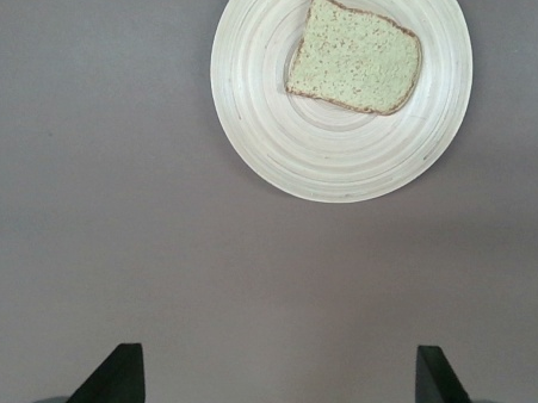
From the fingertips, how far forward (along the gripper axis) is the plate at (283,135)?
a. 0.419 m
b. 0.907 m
a
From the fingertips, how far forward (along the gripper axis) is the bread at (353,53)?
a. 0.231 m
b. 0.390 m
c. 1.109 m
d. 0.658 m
b
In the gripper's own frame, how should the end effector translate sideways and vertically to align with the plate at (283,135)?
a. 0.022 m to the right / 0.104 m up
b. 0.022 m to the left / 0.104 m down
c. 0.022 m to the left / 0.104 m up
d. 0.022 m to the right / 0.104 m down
c
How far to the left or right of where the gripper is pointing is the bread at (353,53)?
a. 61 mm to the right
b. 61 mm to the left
a
